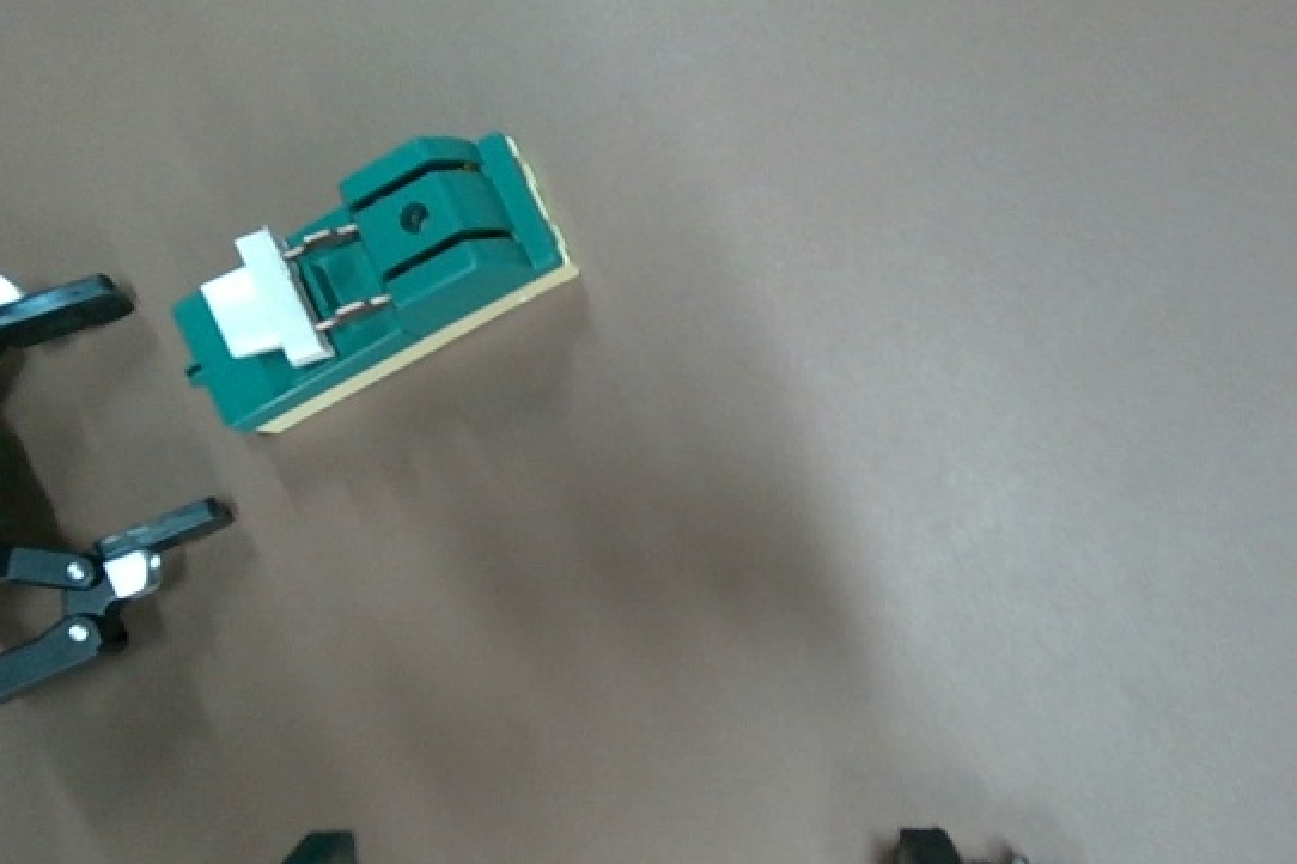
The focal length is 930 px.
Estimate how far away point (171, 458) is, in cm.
32.4
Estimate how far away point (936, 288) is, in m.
0.29
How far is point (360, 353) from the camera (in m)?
0.28
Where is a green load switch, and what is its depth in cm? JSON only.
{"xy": [443, 240], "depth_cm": 26.2}
